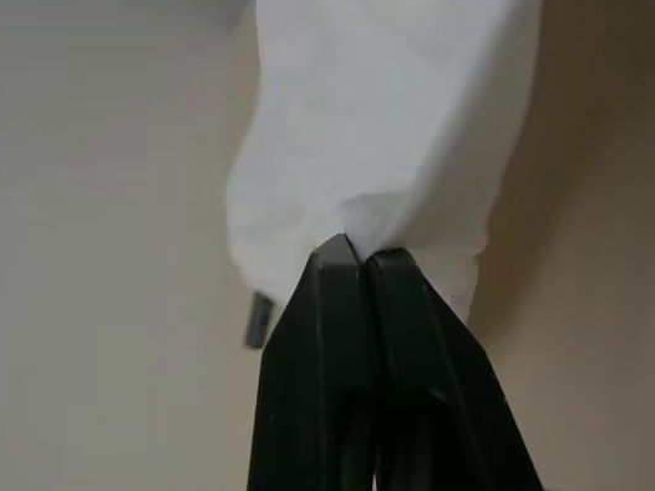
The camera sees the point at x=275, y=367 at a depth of 66mm.
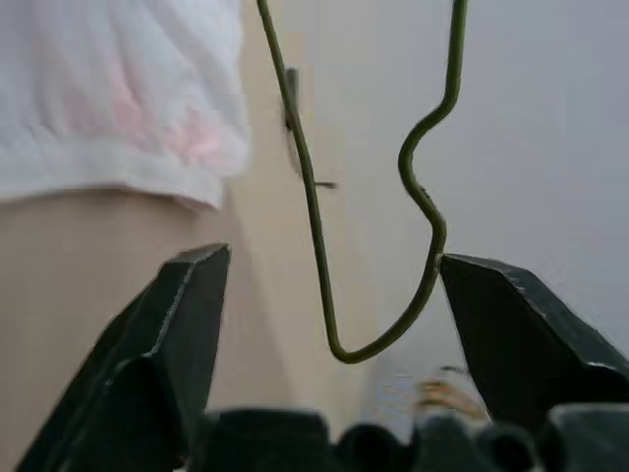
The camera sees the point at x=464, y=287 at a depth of 89mm.
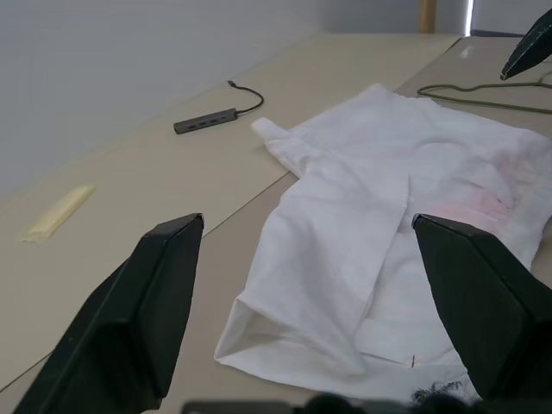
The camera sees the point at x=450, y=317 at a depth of 83mm.
